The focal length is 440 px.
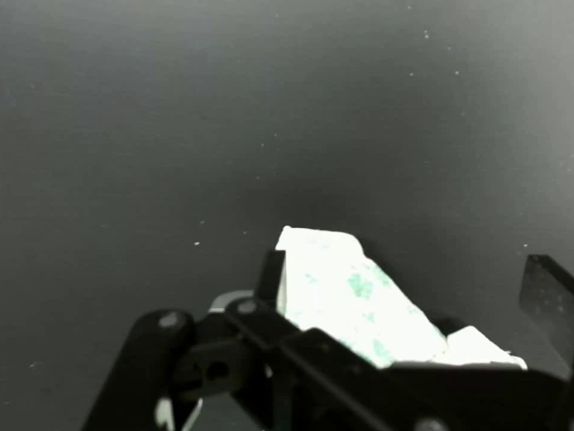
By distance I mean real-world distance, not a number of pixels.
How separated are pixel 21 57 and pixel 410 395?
0.26 m

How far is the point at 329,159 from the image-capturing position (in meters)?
0.23

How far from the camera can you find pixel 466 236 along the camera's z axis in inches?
8.76

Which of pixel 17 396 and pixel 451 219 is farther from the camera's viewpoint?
pixel 17 396

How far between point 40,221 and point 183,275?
88mm

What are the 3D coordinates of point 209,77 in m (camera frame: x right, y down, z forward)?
(-0.039, -0.070, 0.226)

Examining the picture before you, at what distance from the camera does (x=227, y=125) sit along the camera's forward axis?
0.23 m

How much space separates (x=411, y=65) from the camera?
0.21 metres

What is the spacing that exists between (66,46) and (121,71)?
3.0cm

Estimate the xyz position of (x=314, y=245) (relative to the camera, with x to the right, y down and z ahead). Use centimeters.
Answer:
(1.5, 1.6, 23.4)

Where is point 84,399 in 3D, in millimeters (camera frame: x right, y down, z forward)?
(-133, 121, 300)

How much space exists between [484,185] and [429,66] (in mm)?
65

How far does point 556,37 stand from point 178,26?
17.8cm

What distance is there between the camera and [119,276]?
26.7 cm

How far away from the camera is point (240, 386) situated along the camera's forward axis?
117 millimetres

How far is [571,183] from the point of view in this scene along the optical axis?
20.6cm

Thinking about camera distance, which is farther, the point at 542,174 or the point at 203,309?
the point at 203,309

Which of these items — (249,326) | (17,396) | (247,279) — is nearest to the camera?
(249,326)

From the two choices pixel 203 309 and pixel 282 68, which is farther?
pixel 203 309

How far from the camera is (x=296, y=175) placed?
23.2 centimetres

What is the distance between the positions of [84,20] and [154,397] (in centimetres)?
20.8

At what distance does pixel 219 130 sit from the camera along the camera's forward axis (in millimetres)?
232

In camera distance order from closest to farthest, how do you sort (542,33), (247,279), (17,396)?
(542,33) → (247,279) → (17,396)
